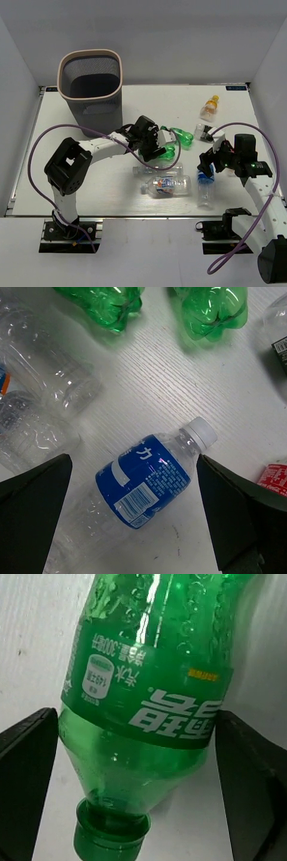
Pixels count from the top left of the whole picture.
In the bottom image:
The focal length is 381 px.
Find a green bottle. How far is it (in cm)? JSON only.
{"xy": [162, 633], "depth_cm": 12.2}
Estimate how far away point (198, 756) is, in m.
0.14
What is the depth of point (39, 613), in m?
0.19
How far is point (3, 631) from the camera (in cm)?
19.1
